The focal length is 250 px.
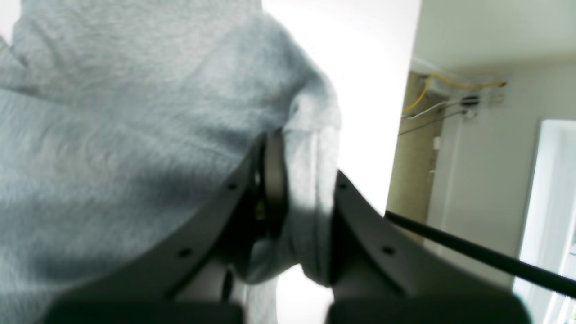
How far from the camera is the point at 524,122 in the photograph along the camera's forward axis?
133.8 cm

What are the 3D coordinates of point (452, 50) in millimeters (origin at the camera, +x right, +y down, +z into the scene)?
(834, -569, 1246)

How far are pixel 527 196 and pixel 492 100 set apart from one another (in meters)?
0.580

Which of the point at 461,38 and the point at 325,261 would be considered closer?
the point at 325,261

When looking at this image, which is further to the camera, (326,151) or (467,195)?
(467,195)

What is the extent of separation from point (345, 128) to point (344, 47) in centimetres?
7.7

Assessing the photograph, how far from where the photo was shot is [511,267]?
10.99 inches

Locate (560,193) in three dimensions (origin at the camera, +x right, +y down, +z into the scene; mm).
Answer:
(1444, 163, 1284)

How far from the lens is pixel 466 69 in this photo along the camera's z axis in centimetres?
142.5

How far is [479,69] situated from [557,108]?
414 mm

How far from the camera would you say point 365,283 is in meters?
0.061

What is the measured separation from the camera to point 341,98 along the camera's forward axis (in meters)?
0.243

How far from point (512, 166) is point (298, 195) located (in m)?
1.789

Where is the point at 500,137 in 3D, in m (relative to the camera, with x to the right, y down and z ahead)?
(1.231, -0.148, 1.418)

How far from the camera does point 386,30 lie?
0.852 ft

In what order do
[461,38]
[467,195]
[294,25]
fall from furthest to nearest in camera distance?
[467,195] → [461,38] → [294,25]

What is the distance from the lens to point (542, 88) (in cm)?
129.1

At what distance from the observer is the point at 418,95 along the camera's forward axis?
152.2 cm

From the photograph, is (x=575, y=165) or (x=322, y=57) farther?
(x=575, y=165)

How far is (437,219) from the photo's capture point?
162.3 cm

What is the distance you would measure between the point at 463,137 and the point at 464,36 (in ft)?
2.225

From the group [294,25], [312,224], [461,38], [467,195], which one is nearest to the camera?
[312,224]

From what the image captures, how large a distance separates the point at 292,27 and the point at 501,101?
1752 millimetres
